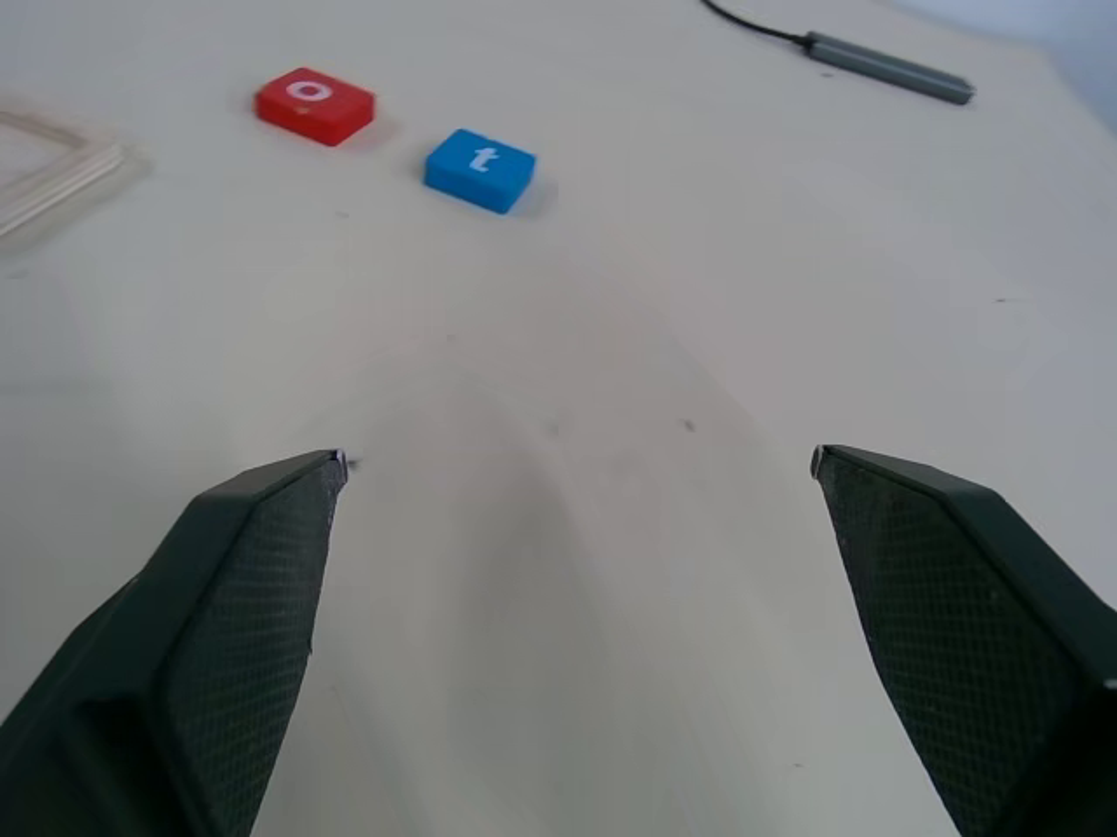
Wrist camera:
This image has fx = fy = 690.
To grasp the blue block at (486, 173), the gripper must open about 4 centimetres.
